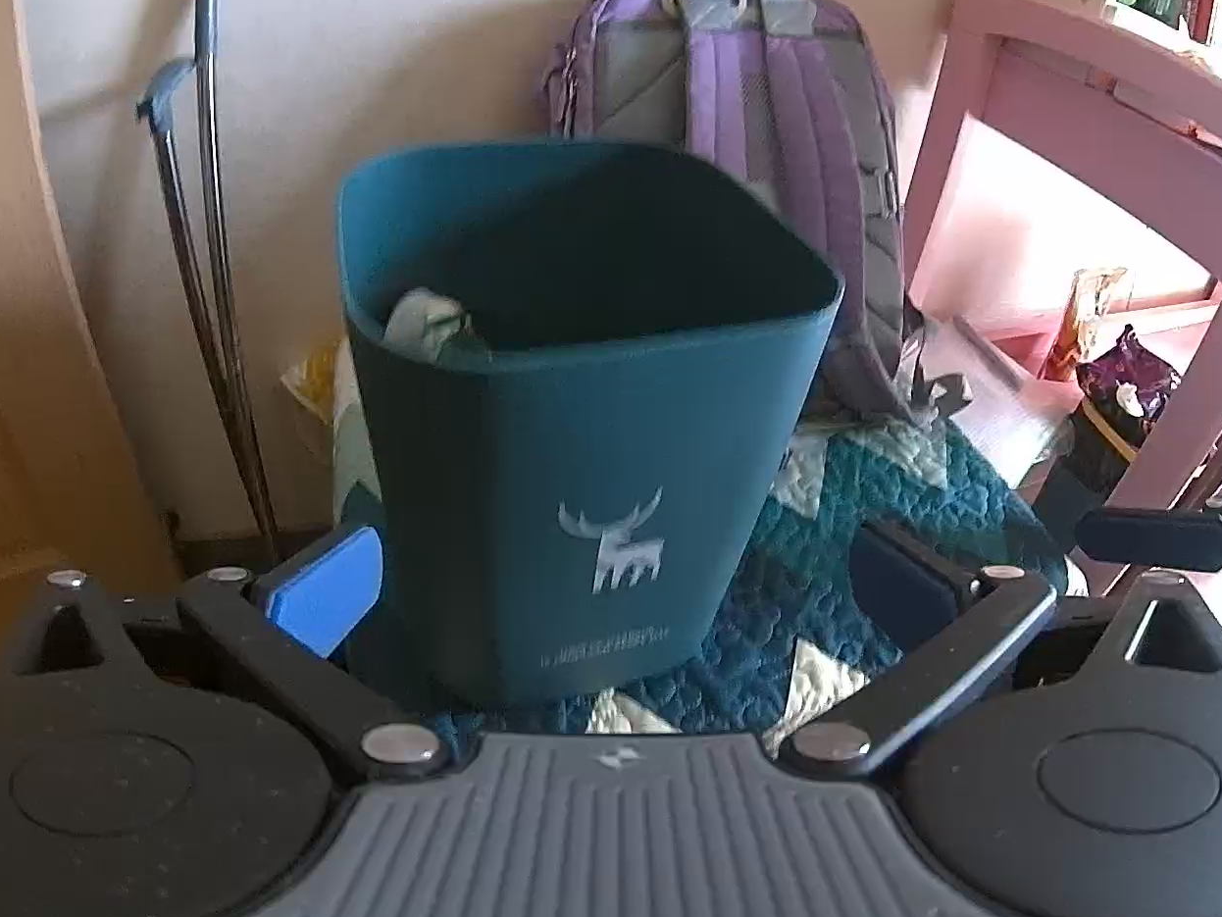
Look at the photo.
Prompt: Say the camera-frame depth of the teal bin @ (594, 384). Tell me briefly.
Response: Looks like 26.7cm.

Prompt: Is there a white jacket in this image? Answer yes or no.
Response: No

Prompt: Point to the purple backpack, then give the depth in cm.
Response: (750, 119), 61.0cm

